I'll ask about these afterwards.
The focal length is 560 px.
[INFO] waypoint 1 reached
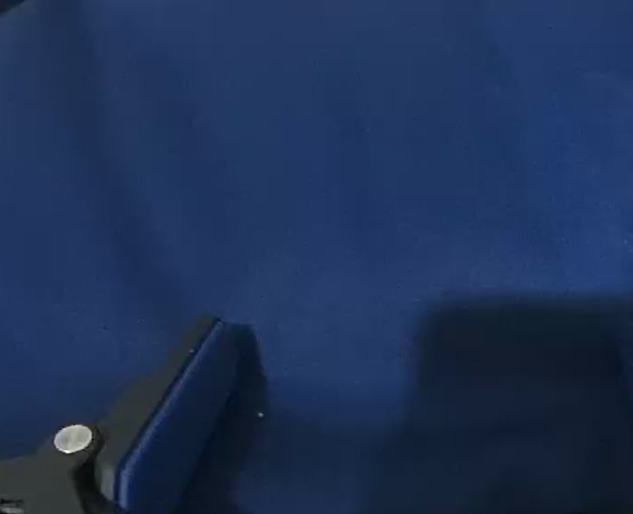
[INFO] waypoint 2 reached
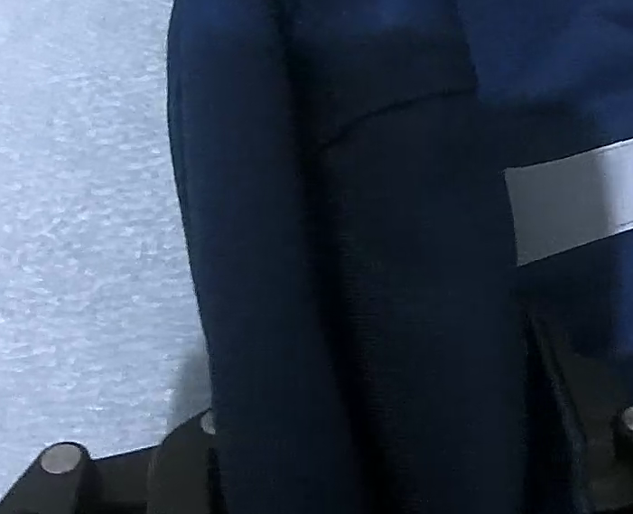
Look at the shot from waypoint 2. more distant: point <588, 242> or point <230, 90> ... Point <588, 242>
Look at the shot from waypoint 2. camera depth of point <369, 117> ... 8.5 centimetres
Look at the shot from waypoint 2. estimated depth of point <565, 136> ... 13.1 centimetres
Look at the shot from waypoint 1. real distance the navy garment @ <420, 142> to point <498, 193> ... 2.5 centimetres
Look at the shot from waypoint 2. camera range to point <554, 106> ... 13.3 centimetres
